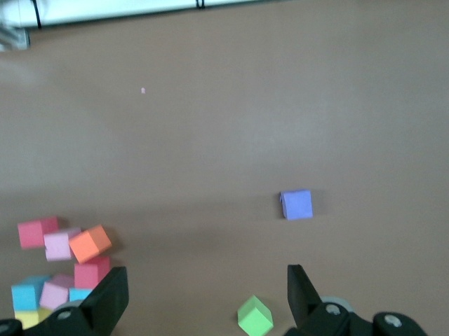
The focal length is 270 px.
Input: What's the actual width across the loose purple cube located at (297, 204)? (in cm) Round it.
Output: 7 cm
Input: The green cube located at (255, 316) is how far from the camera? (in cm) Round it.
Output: 63 cm
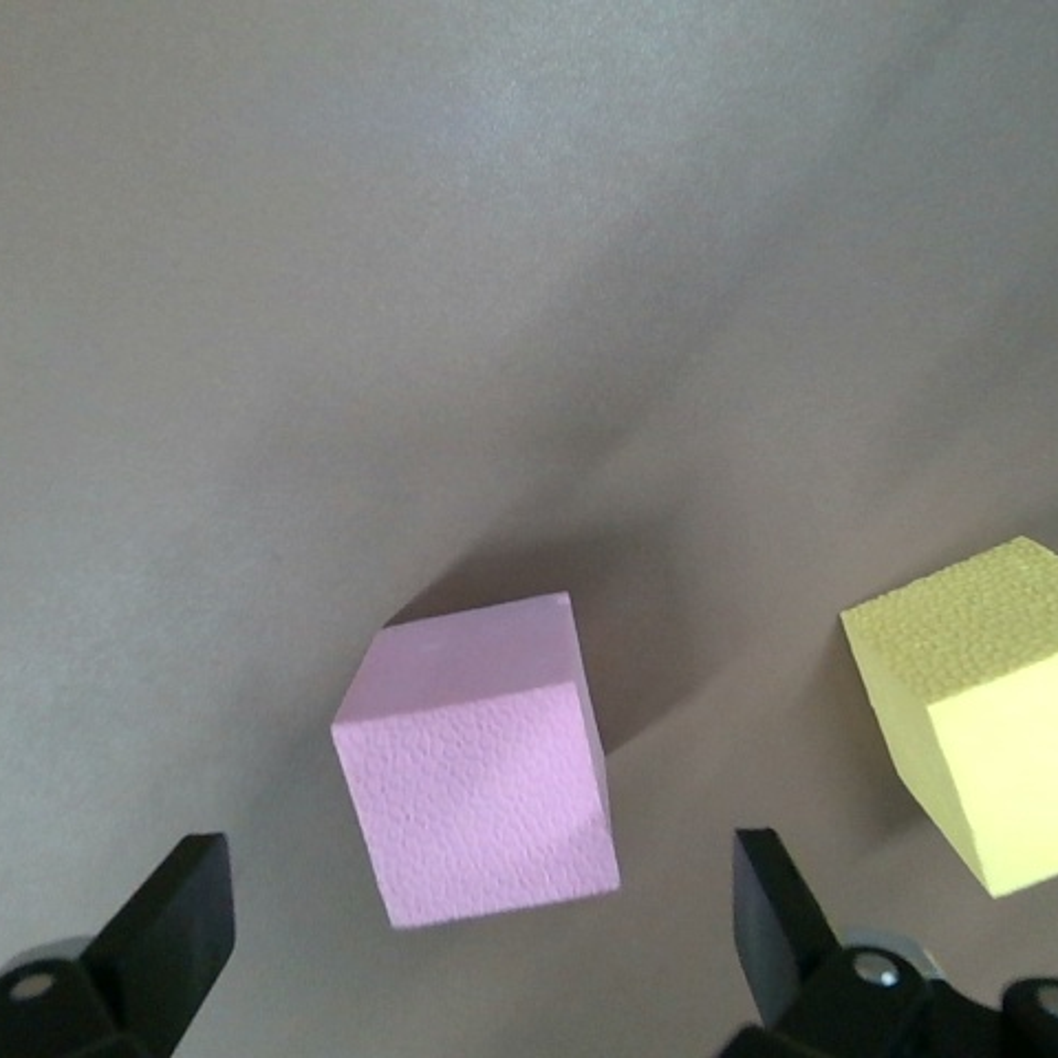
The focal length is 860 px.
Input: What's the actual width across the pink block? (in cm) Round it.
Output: 6 cm
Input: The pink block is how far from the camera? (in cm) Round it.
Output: 20 cm
